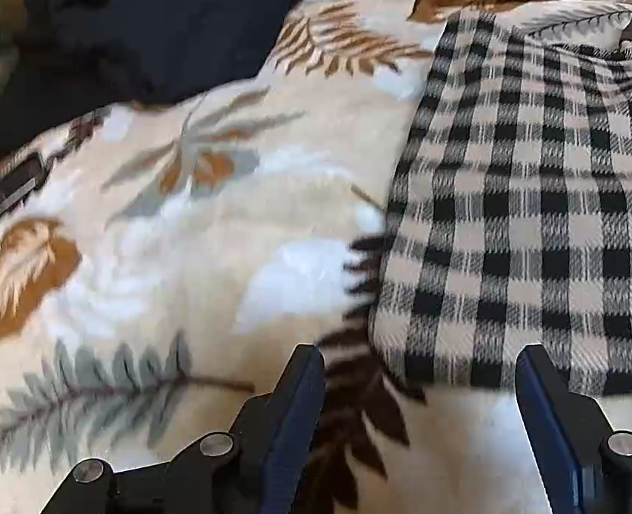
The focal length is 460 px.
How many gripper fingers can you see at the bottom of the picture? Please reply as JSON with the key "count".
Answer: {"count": 2}
Under 0.097 m from the camera, the spot at pixel x=379, y=377?
Answer: No
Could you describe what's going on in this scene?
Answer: A two-fingered gripper is held over a soft, cream-coloured fabric printed with leaves in brown, grey and orange tones. A checked cloth lies on the right, and there is something dark at the upper left.
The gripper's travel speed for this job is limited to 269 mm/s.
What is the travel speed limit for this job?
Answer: 269 mm/s
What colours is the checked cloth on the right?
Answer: The checked cloth is black and off-white.
What distance is the spot at pixel x=397, y=490 from the camera at, in metres? Reply in plain English.
Answer: Somewhere near 0.147 m.
Less than 0.11 m between the lens and the leaf-print blanket at pixel x=144, y=216?
Answer: No
